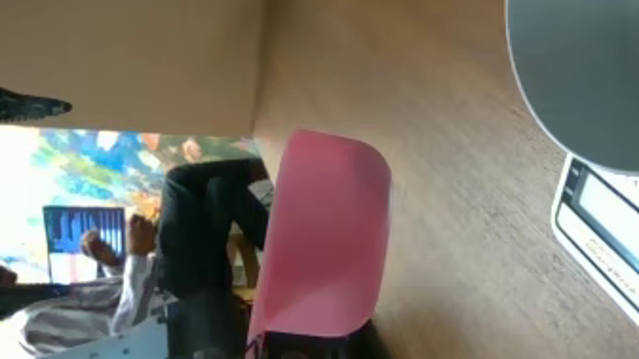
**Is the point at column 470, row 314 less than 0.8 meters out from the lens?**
yes

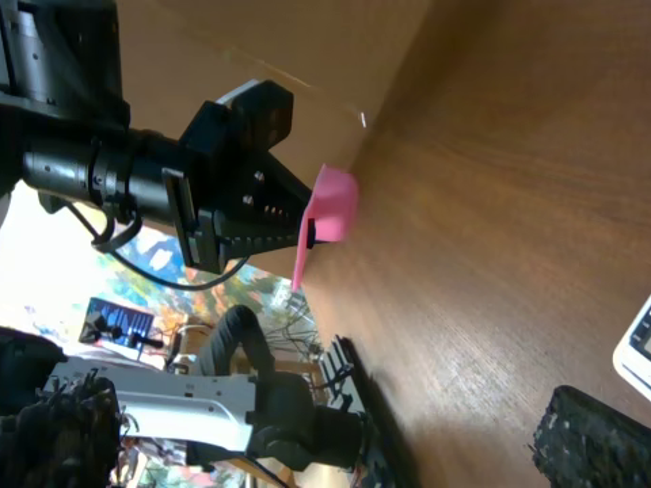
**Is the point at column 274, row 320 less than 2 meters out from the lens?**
no

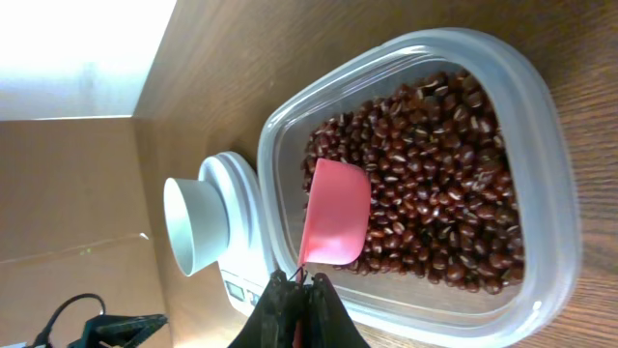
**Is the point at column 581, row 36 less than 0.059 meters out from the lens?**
no

